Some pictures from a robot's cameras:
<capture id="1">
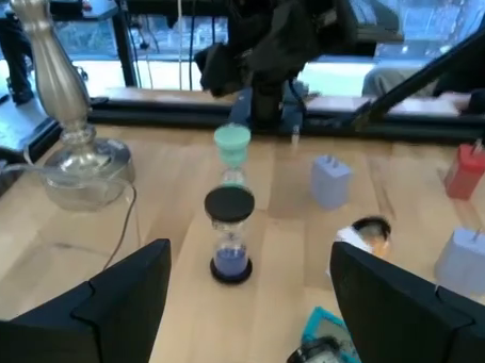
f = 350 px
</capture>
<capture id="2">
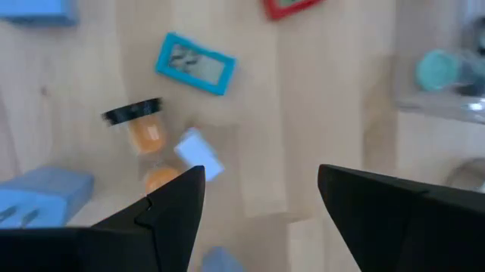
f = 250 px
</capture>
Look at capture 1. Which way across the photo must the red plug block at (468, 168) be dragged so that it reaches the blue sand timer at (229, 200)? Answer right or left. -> left
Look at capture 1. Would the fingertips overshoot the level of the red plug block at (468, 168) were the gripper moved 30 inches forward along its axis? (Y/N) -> Y.
